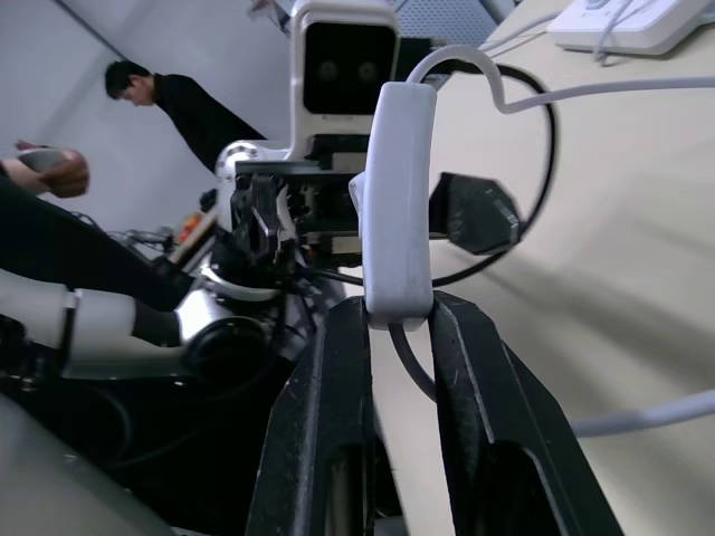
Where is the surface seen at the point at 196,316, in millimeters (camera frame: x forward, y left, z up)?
(356, 126, -40)

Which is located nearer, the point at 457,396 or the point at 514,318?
the point at 457,396

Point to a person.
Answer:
(168, 107)

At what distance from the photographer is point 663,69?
0.328 meters

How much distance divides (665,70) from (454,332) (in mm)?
367

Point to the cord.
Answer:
[406, 350]

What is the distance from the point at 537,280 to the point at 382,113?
0.224 meters

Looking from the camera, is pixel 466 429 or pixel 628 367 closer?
pixel 466 429

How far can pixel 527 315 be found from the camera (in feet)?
0.901

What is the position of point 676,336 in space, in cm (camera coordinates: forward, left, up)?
(20.1, -15.0, -3.2)

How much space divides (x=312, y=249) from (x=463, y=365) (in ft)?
0.524

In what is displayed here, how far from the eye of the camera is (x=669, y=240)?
0.234 m

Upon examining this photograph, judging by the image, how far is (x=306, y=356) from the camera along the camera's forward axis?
0.241ft

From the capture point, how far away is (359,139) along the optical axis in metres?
0.201

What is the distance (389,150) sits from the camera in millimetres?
94

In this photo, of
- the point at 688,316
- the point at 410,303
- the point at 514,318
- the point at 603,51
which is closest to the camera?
the point at 410,303

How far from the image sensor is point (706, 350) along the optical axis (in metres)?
0.189

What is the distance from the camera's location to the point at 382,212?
0.296 feet
